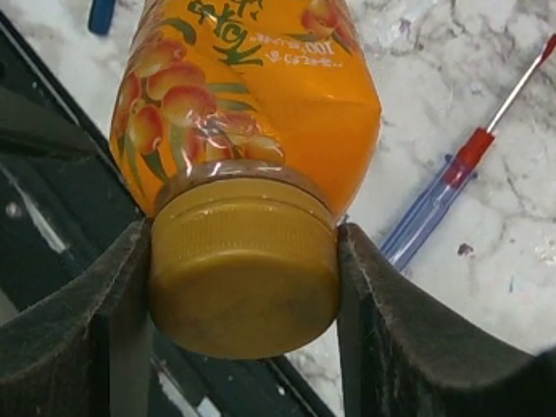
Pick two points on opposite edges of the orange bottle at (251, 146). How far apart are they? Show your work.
Physical size ≈ 6.2 cm
Edge pixels: (113, 115), (364, 172)
Size in pixels = sqrt((364 - 113)^2 + (172 - 115)^2) = 257 px
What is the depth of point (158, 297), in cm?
11.2
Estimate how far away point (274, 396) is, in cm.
43.5
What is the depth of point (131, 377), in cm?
9.2
